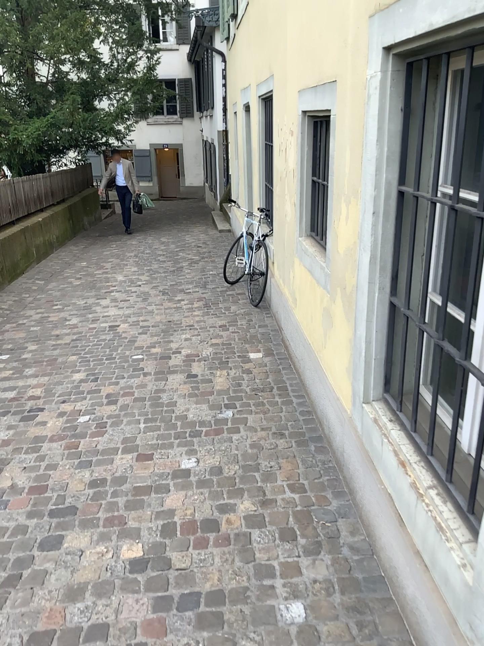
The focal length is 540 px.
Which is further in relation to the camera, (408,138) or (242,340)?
(242,340)

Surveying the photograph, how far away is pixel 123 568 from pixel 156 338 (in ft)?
8.78

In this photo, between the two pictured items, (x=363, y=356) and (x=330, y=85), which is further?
(x=330, y=85)

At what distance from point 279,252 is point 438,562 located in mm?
3079

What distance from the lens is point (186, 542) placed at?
2201 millimetres

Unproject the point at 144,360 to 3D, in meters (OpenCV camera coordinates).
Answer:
(-0.75, 0.35, 4.16)

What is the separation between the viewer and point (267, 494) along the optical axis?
249 centimetres

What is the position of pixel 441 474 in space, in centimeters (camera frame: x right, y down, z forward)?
(62, 49, 167)

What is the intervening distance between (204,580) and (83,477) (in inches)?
38.4

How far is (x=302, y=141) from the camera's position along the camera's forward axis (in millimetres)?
3379

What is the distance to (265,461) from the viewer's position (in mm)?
2758

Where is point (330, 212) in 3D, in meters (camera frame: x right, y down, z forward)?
(0.45, -0.52, 2.68)

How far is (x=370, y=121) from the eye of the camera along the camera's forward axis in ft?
6.35

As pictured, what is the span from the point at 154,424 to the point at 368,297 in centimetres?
163

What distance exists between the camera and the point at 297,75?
3.35m

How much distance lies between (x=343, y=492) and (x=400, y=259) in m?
1.12

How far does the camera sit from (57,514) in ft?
7.97

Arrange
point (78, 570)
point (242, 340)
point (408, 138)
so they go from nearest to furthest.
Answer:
point (408, 138) → point (78, 570) → point (242, 340)

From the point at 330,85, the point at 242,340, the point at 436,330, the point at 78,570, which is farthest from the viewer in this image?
the point at 242,340

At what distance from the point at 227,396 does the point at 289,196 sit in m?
1.52

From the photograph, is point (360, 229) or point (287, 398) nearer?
point (360, 229)

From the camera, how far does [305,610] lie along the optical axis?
186 centimetres

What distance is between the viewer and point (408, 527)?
1.73m
